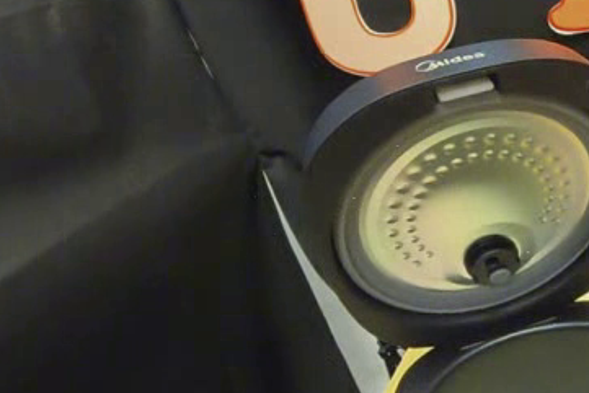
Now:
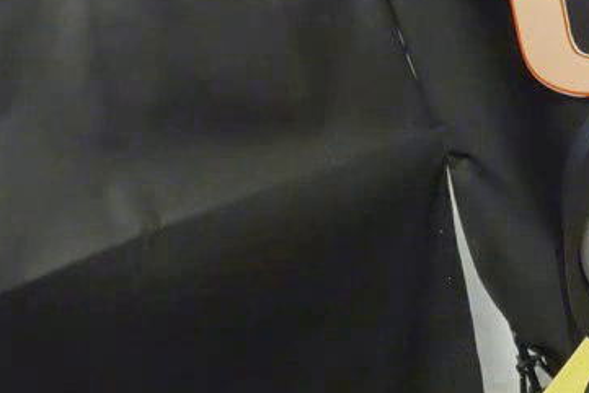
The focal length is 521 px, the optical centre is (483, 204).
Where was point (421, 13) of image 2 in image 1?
[210, 16]
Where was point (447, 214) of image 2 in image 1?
[272, 217]
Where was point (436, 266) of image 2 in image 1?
[274, 273]
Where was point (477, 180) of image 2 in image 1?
[294, 176]
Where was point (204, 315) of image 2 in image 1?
[54, 369]
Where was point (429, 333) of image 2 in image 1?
[283, 339]
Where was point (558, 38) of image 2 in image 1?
[348, 20]
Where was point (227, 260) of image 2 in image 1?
[59, 309]
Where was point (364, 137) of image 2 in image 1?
[168, 155]
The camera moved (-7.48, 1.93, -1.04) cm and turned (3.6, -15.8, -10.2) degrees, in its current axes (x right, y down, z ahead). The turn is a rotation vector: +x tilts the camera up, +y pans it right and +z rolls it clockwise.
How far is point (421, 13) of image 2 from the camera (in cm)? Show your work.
In image 1: (210, 16)
Lens distortion: too large to triangulate
Estimated depth ≈ 100.9 cm
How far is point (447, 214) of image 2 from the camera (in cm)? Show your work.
In image 1: (272, 217)
Lens distortion: too large to triangulate
Estimated depth ≈ 111.5 cm
